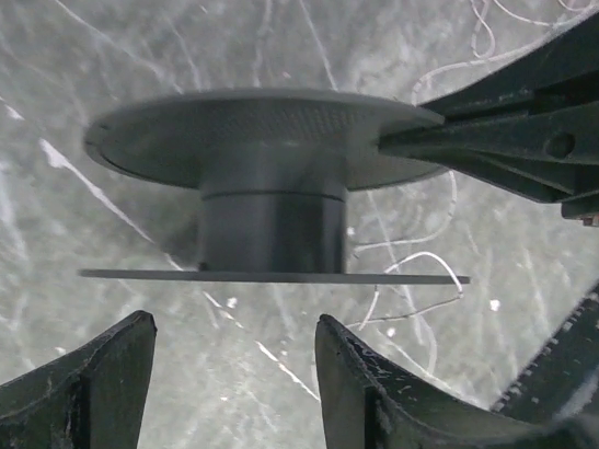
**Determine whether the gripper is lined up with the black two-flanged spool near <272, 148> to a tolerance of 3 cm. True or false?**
true

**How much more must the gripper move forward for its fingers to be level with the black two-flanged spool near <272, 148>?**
9.9 cm

